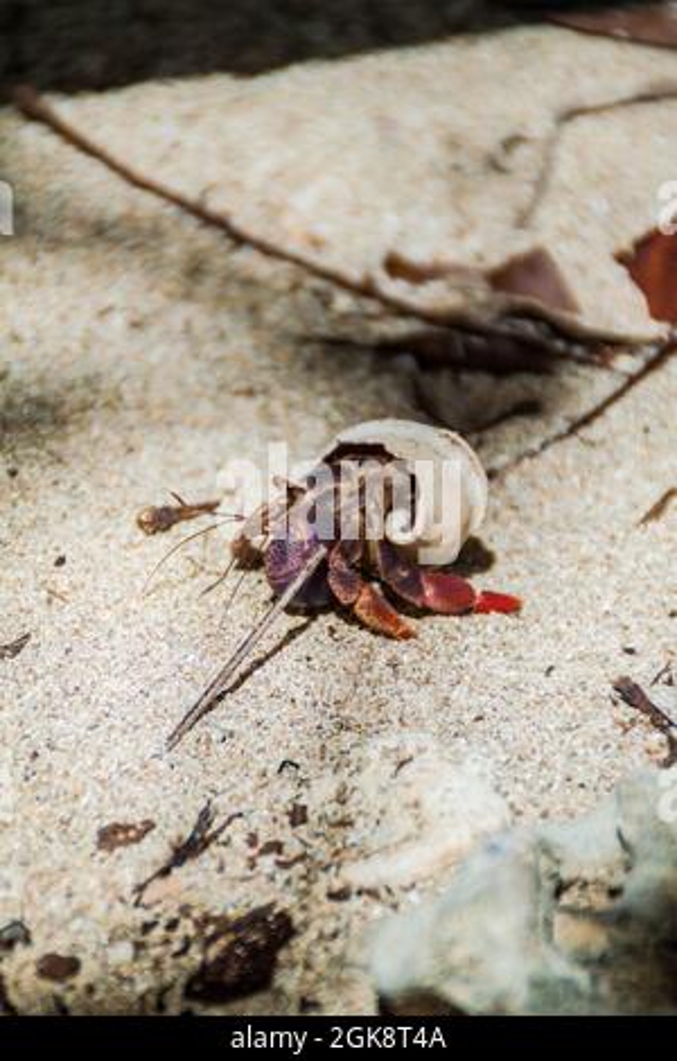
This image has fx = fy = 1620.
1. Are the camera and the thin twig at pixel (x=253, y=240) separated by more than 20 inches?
no
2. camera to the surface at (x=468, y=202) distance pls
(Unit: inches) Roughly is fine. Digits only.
14
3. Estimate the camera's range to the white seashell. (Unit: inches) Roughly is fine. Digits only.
11
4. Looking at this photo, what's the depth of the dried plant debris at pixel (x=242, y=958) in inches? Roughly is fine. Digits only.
9
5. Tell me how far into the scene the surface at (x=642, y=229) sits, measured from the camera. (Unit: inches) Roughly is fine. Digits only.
14
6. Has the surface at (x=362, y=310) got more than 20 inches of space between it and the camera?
no
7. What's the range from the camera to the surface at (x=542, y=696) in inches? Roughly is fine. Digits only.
11
